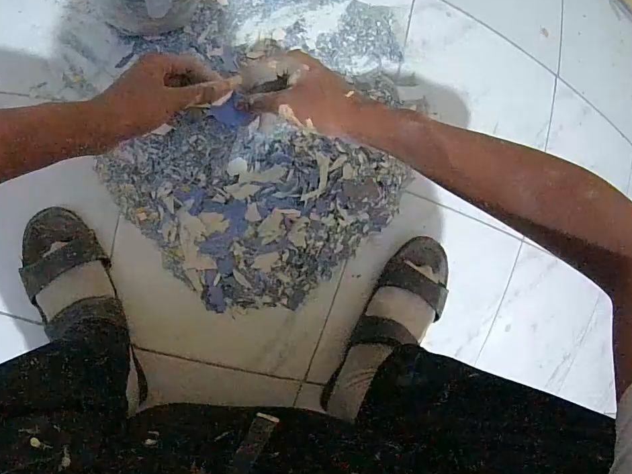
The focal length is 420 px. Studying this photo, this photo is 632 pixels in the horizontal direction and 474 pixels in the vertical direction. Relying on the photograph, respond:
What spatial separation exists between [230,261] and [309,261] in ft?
0.325

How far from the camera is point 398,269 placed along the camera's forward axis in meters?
0.547

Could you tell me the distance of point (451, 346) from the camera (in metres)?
0.636

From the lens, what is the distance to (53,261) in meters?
0.418

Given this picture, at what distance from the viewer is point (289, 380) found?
22.13 inches

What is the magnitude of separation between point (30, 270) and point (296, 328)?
358 millimetres

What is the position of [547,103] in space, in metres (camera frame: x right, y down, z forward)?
(0.396, -0.226, 0.588)

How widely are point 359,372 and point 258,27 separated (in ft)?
1.480

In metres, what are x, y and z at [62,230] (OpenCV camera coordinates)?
(-0.297, -0.013, 0.423)

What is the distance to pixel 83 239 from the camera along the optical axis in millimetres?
433

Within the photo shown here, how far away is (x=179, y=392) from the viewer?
1.668 feet

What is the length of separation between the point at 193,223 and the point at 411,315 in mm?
308

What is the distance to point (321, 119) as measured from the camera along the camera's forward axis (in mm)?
353

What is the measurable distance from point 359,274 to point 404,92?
25.1cm

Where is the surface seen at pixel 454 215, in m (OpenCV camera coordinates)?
(0.204, -0.034, 0.583)

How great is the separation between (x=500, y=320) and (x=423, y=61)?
426 millimetres

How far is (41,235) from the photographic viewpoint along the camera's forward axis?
41.4cm

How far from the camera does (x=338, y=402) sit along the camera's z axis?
20.86 inches
